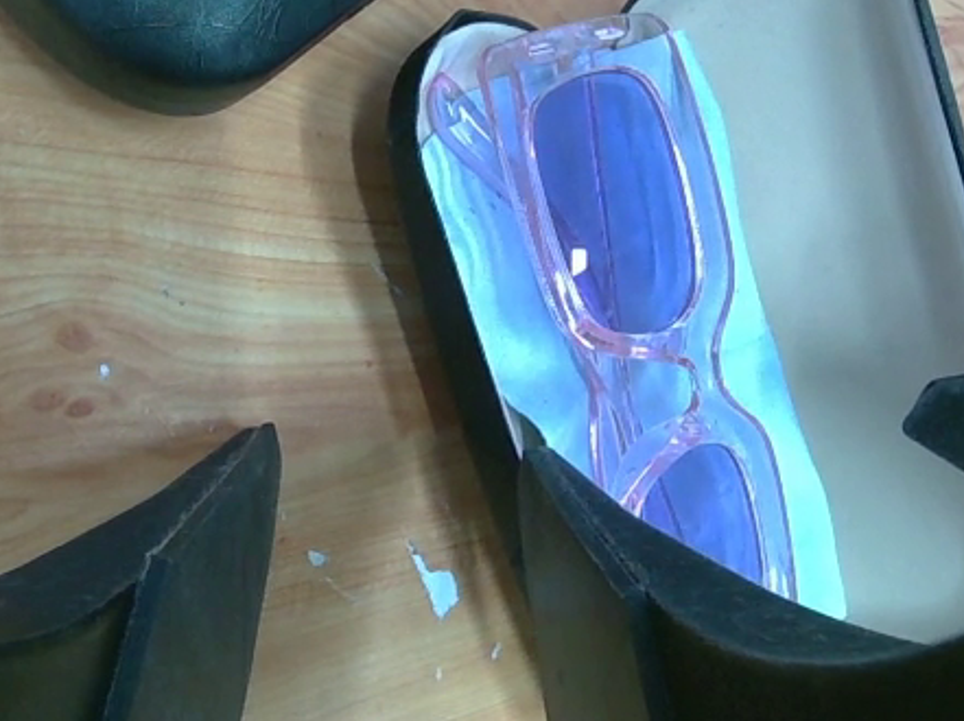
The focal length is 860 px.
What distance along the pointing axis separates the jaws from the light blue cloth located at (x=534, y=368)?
0.017 m

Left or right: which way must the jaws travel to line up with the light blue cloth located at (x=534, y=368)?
Right

